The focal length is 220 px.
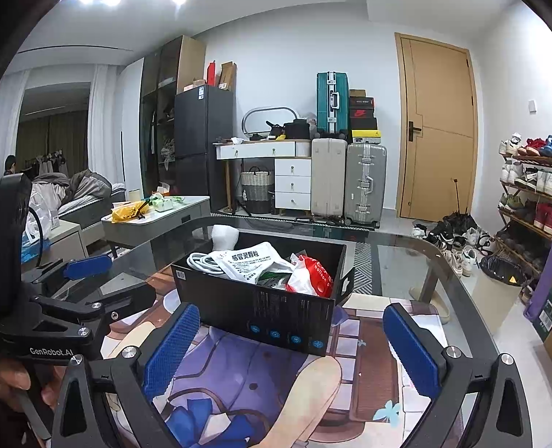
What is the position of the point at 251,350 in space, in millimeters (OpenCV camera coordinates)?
(-27, 128, 199)

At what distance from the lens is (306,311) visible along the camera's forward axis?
0.177 metres

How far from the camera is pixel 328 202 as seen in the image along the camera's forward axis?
1955 mm

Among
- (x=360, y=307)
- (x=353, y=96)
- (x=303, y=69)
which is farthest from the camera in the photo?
(x=303, y=69)

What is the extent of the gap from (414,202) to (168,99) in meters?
3.225

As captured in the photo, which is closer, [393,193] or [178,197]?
[178,197]

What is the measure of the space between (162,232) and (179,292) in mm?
968

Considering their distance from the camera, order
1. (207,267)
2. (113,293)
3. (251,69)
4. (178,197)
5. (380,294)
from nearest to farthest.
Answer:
(113,293)
(207,267)
(380,294)
(178,197)
(251,69)

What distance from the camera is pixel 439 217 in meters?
1.981

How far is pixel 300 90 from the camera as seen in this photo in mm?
2103

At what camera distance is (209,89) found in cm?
202.3

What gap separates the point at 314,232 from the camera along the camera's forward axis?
57.2 cm

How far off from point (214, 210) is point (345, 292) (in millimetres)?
2348

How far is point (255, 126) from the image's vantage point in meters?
2.346

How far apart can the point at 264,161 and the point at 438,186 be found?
6.323ft

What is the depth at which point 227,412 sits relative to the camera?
12.9 centimetres

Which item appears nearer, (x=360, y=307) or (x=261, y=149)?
(x=360, y=307)

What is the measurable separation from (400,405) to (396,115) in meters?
2.447

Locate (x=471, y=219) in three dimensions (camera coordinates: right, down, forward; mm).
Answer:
(1936, -95, 1593)

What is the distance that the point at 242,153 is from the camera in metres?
2.104

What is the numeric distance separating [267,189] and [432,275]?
6.385 ft

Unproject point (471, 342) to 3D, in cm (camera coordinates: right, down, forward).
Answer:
(24.1, 14.3, 16.5)

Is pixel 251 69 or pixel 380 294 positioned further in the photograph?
pixel 251 69
